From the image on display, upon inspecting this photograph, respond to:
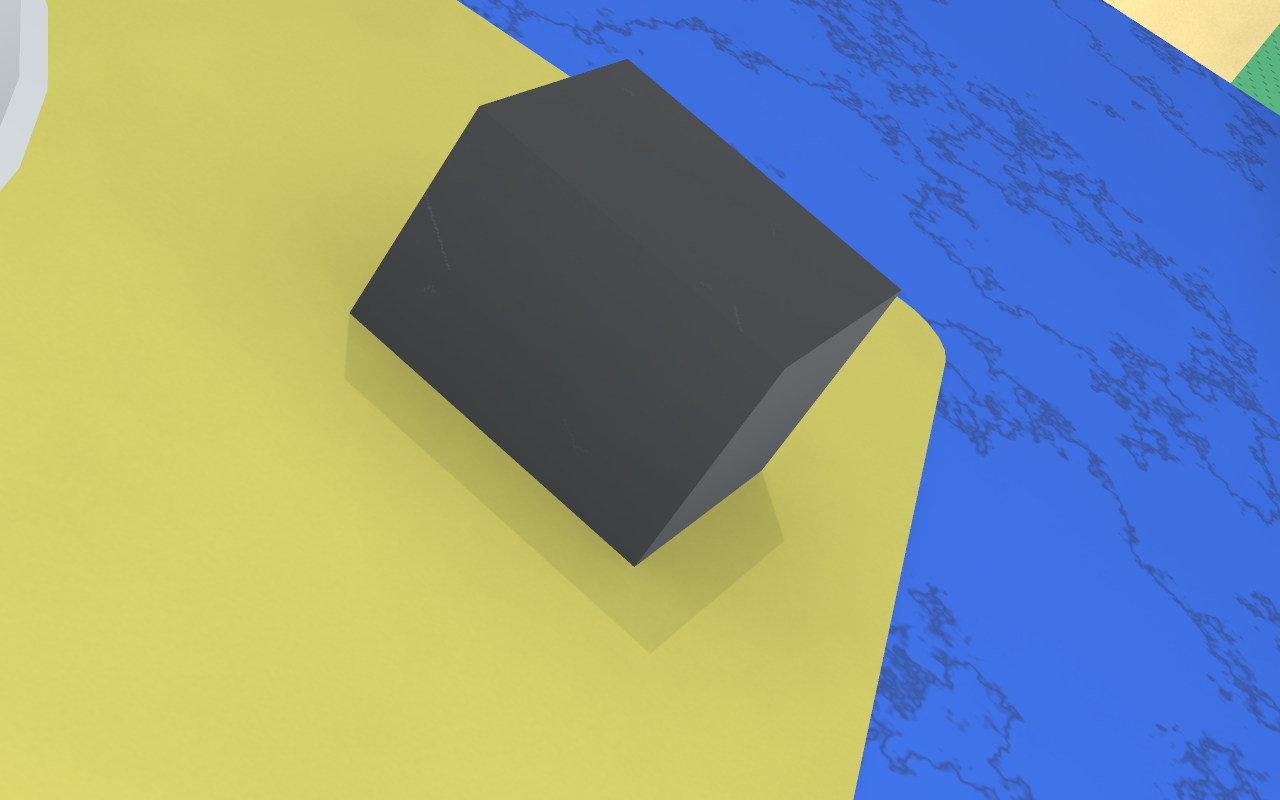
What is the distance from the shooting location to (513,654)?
29.9 cm

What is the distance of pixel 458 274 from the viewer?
32.8 cm

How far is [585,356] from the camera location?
0.323 m

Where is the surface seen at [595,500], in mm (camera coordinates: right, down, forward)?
(-6, 14, 329)

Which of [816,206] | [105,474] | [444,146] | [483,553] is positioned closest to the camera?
[105,474]

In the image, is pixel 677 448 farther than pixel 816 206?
No

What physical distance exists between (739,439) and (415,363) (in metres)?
0.049

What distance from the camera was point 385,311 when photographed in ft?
1.100

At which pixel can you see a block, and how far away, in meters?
[620, 301], 0.319 meters

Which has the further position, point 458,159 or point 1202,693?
point 1202,693

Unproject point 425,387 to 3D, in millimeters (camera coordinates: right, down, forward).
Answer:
(-31, -2, 334)

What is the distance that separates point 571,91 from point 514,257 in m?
0.031

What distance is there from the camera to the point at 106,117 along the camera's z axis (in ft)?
1.123

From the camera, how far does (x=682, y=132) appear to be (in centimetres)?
35.1

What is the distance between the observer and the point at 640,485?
1.066ft

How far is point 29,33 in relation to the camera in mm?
242

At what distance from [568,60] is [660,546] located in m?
0.144

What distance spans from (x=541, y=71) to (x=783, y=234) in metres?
0.109
